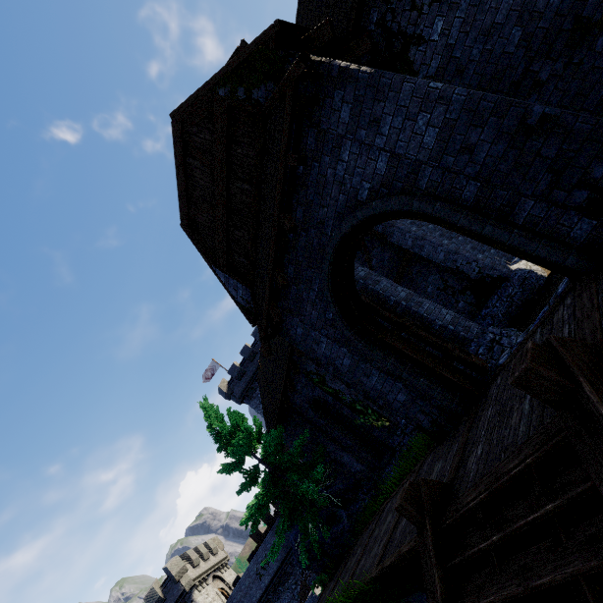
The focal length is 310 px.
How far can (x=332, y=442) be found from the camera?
49.3 feet

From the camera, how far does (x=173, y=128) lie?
792cm

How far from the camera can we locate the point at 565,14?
17.2 feet

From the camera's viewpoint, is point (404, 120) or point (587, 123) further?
point (404, 120)

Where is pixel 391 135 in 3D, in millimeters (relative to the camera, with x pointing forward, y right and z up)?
(4914, 1425, 2632)

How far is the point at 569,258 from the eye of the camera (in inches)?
160

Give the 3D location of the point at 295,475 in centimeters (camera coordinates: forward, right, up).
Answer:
(1346, -25, -741)

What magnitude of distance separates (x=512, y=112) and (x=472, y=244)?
39.0ft

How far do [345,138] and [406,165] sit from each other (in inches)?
47.1

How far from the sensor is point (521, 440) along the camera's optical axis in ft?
10.8

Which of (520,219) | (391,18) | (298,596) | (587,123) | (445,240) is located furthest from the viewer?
(298,596)

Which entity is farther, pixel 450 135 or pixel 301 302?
pixel 301 302

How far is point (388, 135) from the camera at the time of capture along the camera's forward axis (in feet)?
16.2

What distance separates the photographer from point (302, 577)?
3149cm

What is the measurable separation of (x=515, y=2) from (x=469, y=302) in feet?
34.8

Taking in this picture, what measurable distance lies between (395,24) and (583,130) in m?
5.22

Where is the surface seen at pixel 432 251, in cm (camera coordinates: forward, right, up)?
(1361, 574, 218)

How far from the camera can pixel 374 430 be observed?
42.9ft

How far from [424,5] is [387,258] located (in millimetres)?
10045

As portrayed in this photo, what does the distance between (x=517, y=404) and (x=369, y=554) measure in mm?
6315

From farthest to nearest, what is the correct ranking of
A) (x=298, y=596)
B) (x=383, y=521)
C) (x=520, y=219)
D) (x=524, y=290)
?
(x=298, y=596)
(x=524, y=290)
(x=383, y=521)
(x=520, y=219)

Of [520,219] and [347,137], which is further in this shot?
[347,137]

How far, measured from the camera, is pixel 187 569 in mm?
32885
